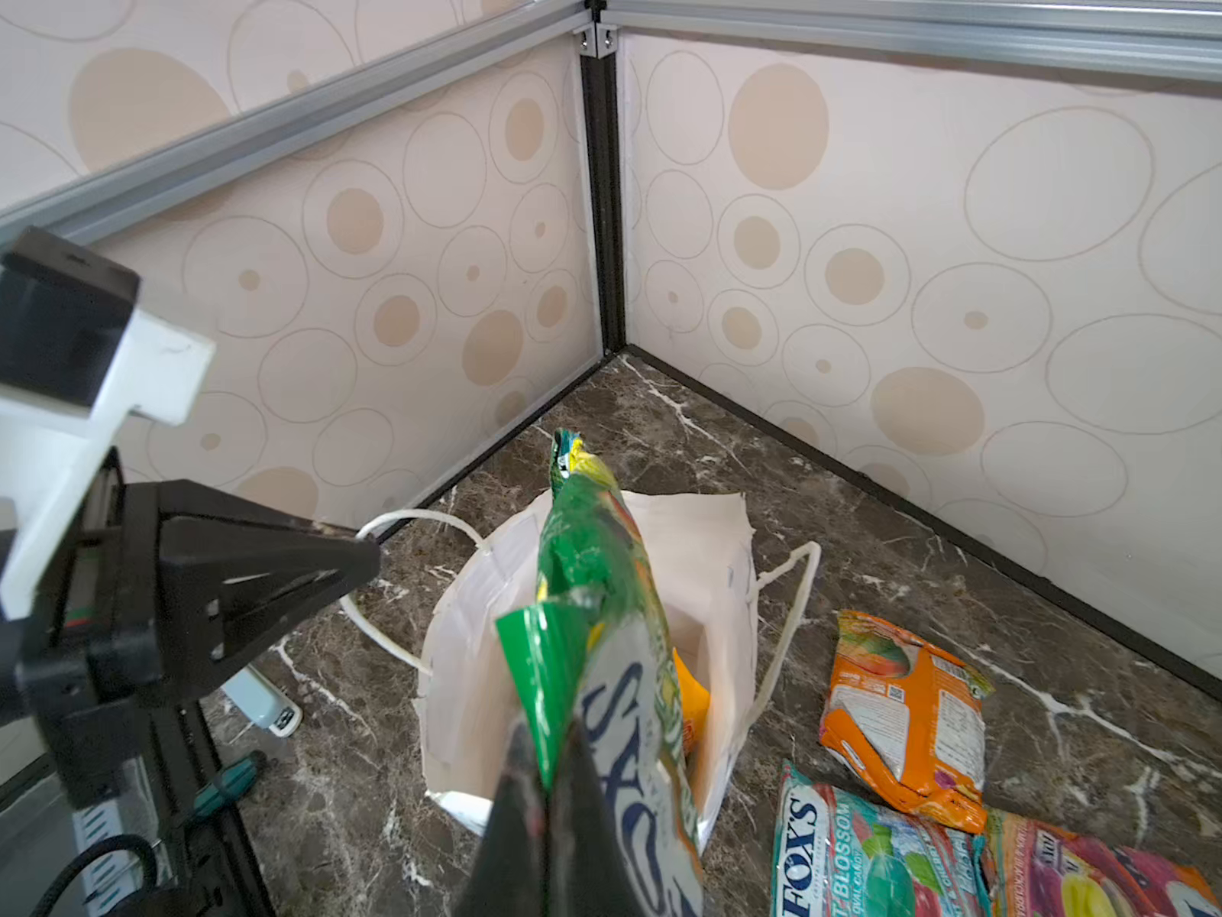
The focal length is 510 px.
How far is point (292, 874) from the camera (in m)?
0.46
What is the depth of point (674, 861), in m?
0.10
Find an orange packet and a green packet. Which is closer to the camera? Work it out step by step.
Orange packet: pixel (903, 704), depth ≈ 43.4 cm
Green packet: pixel (587, 644), depth ≈ 8.6 cm
Depths: 8.6 < 43.4
Closer: green packet
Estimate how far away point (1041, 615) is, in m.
0.50
